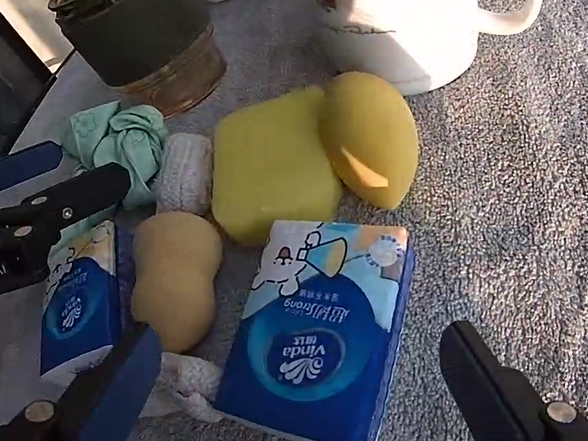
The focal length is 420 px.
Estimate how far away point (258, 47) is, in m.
0.28
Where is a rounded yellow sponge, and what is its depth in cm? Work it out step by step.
Position in the image: (370, 137)
Edge pixels: (327, 156), (415, 123)
Size in the image = sqrt((415 - 327)^2 + (156 - 123)^2) = 94 px
Actual size ≈ 3.8 cm
Distance from the camera = focal length * actual size / size in the image = 420 * 3.8 / 94 = 17.0 cm
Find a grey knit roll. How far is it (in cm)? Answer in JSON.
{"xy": [185, 171], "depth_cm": 20.1}
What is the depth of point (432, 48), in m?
0.18
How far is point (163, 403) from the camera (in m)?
0.14
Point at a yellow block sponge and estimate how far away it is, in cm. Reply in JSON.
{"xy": [271, 171], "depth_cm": 17.4}
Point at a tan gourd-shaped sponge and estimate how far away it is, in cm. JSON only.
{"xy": [175, 281], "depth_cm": 15.6}
